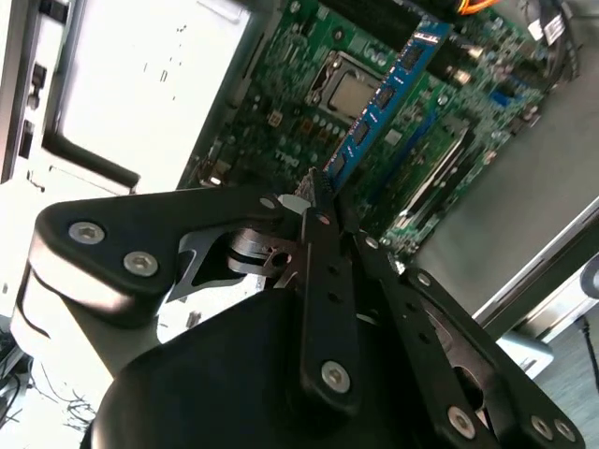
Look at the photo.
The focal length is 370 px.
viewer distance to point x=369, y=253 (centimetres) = 12.4
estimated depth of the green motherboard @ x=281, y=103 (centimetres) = 34.9
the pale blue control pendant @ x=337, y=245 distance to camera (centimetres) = not in this picture
